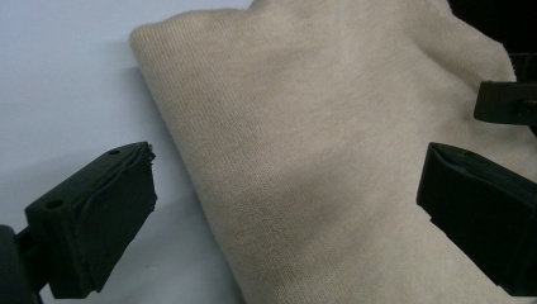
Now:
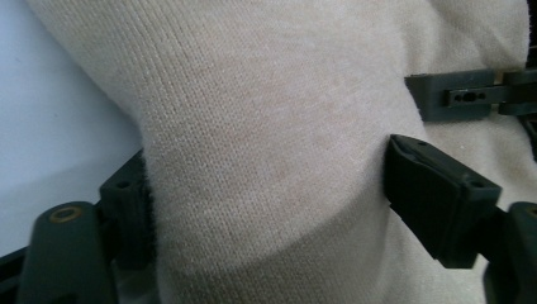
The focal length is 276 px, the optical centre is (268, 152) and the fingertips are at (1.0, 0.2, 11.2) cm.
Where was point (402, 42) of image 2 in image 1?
[413, 83]
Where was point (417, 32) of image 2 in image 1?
[422, 75]
